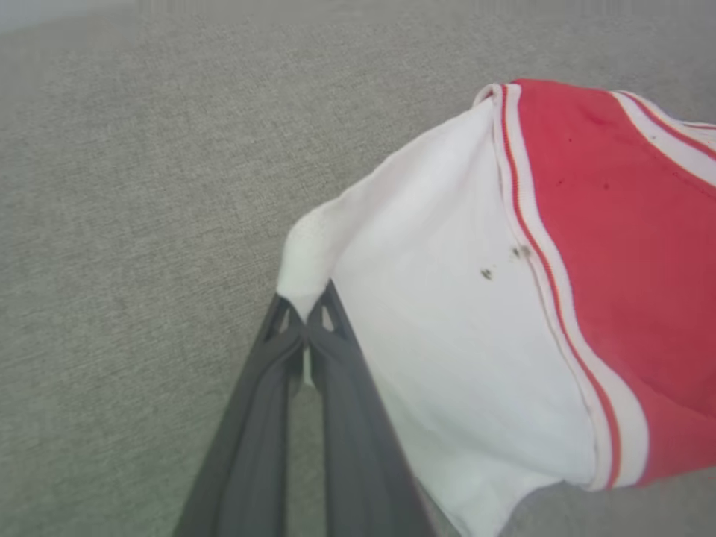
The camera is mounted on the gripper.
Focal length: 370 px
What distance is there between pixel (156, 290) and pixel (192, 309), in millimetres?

Looks like 17 millimetres.

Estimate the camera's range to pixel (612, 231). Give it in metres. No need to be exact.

Maybe 0.16 metres.

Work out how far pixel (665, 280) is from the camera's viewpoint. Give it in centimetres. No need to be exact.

The depth is 16 centimetres.

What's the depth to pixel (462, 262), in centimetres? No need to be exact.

It's 15 centimetres away.

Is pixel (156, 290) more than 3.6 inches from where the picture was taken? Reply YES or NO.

YES.

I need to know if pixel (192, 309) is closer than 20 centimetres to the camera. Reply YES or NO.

YES.

